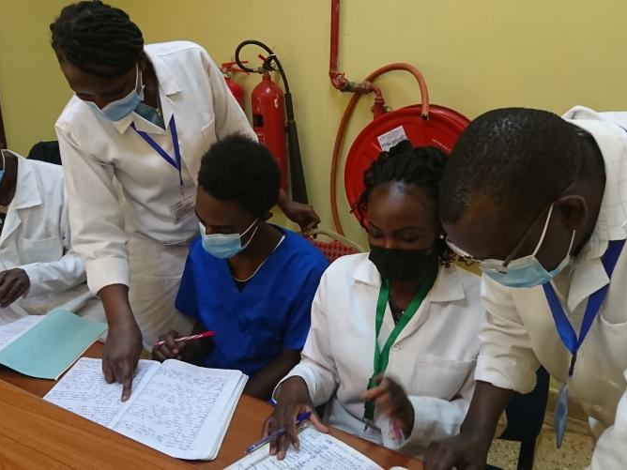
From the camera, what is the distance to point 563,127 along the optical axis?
72cm

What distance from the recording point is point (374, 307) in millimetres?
1190

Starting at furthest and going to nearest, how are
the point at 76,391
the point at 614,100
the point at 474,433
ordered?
1. the point at 614,100
2. the point at 76,391
3. the point at 474,433

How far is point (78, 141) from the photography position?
1.37 meters

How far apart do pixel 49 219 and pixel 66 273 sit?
22cm

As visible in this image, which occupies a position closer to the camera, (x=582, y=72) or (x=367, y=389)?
(x=367, y=389)

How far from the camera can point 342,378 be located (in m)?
1.22

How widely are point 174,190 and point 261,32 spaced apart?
127 cm

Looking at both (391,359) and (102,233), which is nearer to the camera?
(391,359)

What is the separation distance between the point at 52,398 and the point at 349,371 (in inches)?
25.8

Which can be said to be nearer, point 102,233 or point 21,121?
point 102,233

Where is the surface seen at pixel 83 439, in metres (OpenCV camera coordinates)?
(-0.39, 0.34, 0.86)

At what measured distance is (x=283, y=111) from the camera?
2.43 meters

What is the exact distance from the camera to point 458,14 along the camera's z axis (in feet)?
6.44

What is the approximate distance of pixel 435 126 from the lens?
6.44 feet

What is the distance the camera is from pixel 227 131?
1.65m

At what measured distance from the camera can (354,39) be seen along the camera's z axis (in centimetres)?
222

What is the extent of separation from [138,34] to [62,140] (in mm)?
361

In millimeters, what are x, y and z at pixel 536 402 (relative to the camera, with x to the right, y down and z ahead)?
(505, 381, 1179)

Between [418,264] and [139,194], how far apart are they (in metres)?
0.86

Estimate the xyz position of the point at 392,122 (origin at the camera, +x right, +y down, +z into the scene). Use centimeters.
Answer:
(31, -45, 205)

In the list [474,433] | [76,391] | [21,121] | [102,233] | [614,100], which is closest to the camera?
[474,433]

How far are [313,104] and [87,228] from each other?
1.33 metres
